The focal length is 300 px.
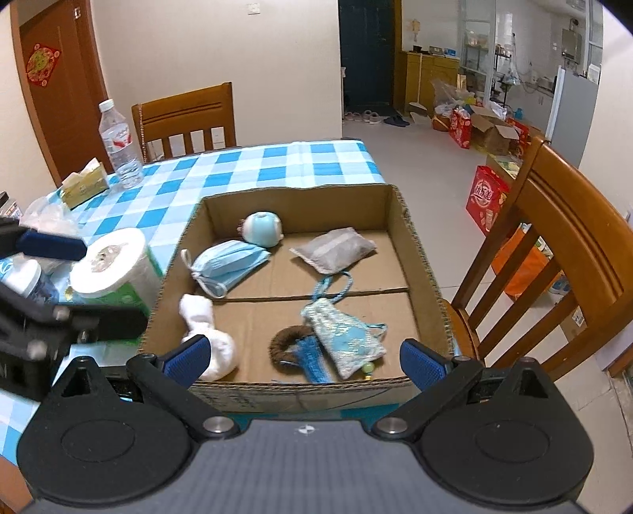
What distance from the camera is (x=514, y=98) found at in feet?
9.27

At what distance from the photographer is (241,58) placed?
157.9 cm

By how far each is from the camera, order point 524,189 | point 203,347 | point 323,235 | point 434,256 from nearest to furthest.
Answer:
point 203,347
point 323,235
point 524,189
point 434,256

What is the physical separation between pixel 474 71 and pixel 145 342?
4198 millimetres

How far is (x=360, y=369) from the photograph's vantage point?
248 millimetres

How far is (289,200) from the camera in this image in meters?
0.36

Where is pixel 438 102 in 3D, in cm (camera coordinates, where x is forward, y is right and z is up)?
(289.1, 159.1, 204.5)

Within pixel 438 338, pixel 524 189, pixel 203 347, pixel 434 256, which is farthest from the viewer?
pixel 434 256

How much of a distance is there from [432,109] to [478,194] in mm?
2202

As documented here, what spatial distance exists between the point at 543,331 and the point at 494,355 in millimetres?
710

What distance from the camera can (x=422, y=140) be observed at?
100.43 inches

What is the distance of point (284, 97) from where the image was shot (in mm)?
1813

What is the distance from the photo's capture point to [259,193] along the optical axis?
35.3 centimetres

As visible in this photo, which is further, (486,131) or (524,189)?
(486,131)

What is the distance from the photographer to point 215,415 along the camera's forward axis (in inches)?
2.53

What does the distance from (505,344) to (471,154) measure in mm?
2111

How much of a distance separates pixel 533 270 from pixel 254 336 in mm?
1361

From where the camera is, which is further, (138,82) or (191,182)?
(138,82)

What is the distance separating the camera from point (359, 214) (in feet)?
1.23

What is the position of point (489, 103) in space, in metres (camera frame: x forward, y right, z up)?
(2.520, 2.114, 1.948)

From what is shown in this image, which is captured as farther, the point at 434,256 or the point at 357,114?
the point at 357,114

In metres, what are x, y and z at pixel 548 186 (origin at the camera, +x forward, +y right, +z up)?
(0.391, 0.443, 0.157)

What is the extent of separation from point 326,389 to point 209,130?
0.98 m
